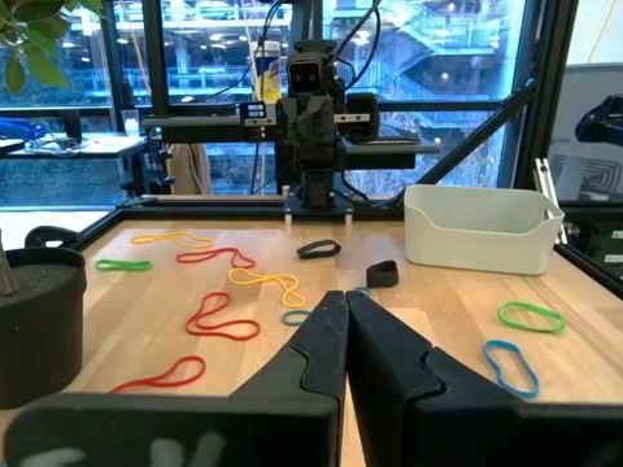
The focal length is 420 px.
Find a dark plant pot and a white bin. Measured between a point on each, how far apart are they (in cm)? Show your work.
Dark plant pot: at (11, 345), depth ≈ 30.2 cm
White bin: at (484, 215), depth ≈ 65.1 cm
Difference in the image plane ≈ 51.5 cm
Depth difference = 65.1 - 30.2 = 34.9 cm
Distance = √(difference in the image plane² + depth difference²) = √(51.5² + 34.9²) = 62.2 cm
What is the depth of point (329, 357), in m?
0.069
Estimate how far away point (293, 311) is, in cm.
46.4
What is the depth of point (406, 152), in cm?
111.1
